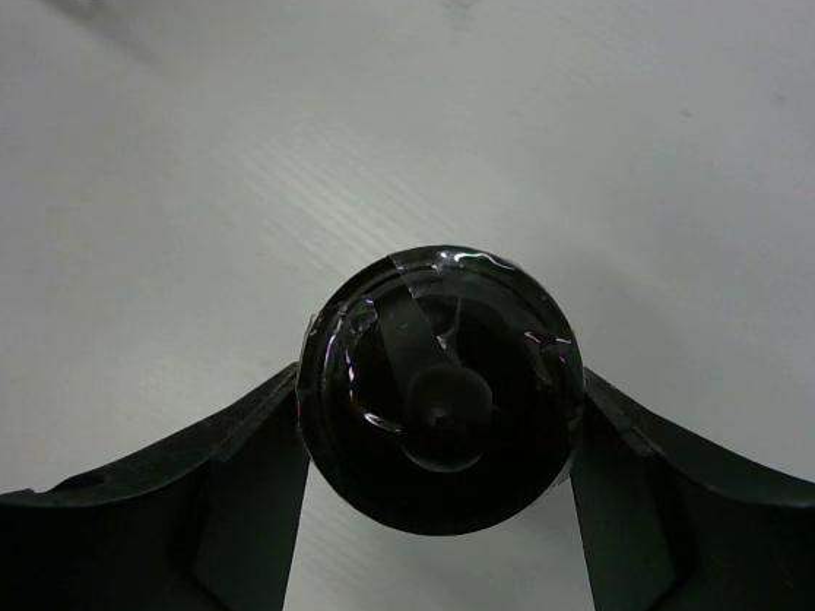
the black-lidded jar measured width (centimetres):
5.9
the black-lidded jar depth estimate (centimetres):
10.7
